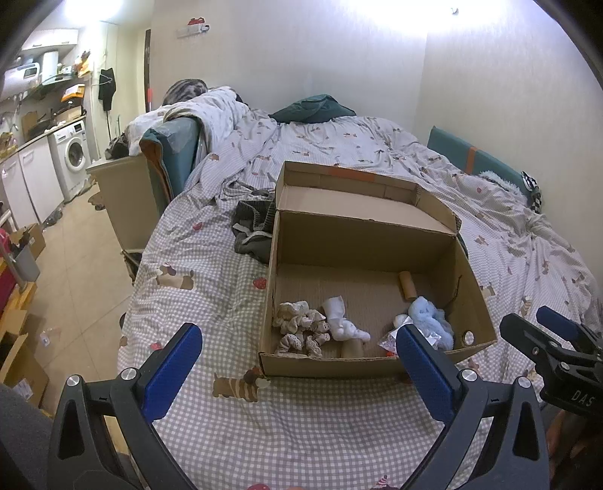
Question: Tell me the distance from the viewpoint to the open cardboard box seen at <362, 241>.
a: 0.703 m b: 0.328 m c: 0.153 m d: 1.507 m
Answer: b

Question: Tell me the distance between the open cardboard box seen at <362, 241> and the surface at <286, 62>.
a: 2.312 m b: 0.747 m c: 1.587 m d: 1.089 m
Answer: c

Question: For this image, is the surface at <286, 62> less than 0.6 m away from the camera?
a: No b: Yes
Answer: a

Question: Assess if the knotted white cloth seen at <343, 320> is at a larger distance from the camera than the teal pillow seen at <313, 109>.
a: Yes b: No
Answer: b

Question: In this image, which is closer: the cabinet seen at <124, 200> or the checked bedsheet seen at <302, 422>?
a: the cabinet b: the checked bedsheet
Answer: b

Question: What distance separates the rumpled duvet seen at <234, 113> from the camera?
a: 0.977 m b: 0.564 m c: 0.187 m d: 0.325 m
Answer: a

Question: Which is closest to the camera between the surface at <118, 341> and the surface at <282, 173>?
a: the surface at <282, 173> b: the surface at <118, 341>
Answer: a

